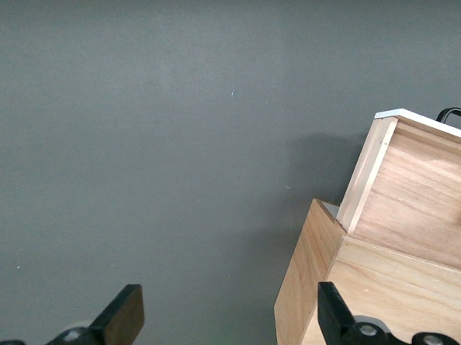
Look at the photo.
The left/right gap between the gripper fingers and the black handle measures 30.9 cm to the right.
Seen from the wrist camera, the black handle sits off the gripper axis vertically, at 15.0 cm up.
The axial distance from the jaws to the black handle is 28.1 cm.
